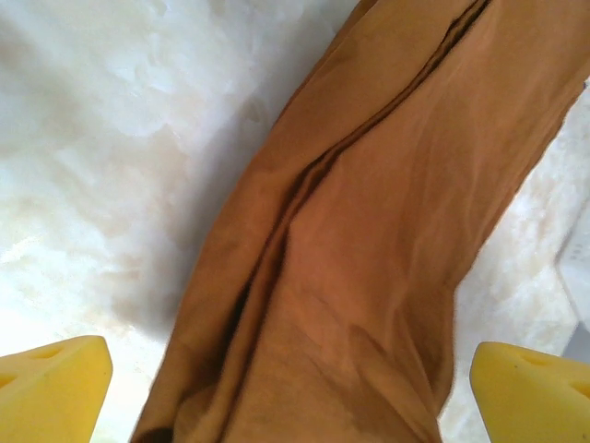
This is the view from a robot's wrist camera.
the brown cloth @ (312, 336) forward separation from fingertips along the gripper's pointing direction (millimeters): 91
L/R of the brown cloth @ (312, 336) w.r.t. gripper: right
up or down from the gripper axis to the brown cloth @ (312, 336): down
